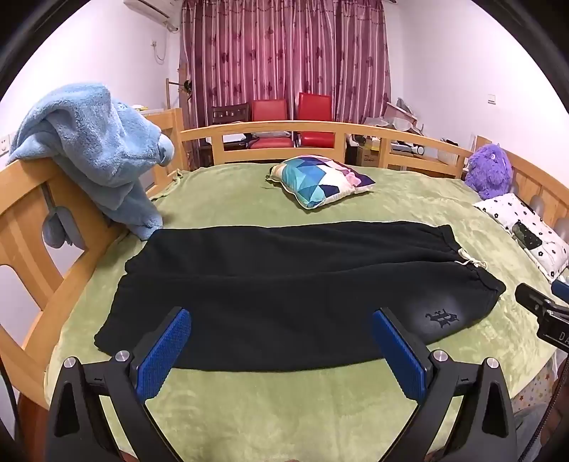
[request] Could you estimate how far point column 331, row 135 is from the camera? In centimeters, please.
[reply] roughly 184.3 cm
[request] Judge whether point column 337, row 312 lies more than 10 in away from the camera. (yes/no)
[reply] yes
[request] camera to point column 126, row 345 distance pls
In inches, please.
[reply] roughly 11.4 in
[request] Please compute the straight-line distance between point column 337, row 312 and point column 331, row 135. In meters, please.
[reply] roughly 1.925 m
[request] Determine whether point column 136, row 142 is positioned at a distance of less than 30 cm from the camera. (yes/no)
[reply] no
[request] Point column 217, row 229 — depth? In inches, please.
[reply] roughly 22.9 in
